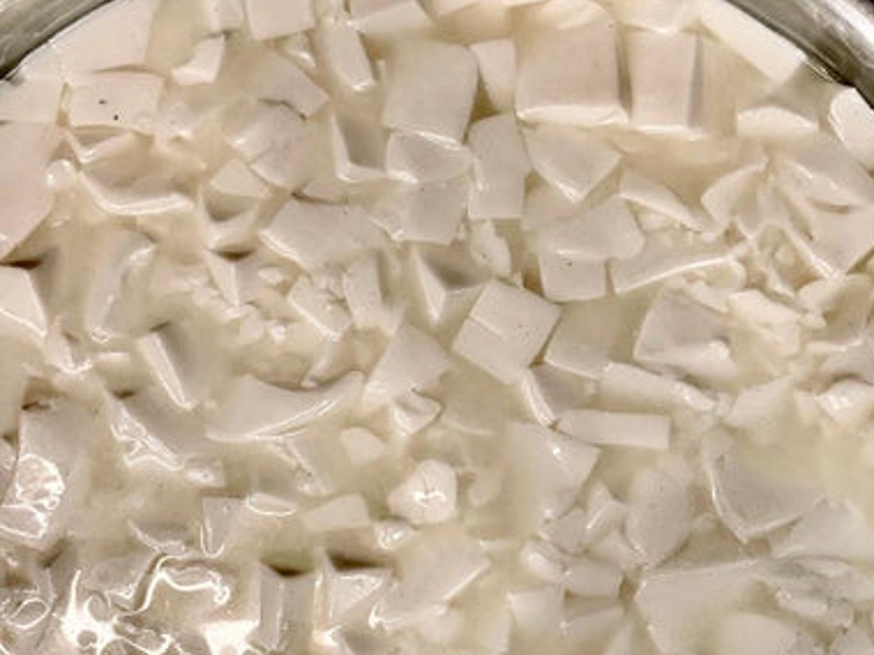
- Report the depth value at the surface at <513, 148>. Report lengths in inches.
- 21.6 in
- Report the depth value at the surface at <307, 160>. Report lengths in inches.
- 21.5 in
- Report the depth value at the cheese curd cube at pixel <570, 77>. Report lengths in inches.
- 21.7 in
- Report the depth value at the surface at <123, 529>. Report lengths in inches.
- 21.2 in
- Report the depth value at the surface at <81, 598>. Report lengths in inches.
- 21.0 in
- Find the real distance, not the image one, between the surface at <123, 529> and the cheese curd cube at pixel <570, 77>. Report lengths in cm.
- 15.2 cm
